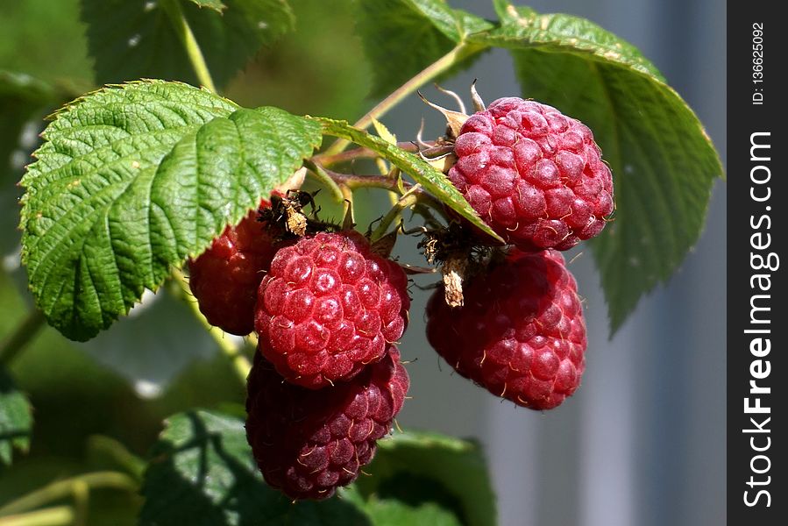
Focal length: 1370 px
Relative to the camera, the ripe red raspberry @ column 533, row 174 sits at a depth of sixteen centimetres.
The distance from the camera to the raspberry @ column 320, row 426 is seventeen centimetres.
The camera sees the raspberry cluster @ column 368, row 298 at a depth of sixteen centimetres.
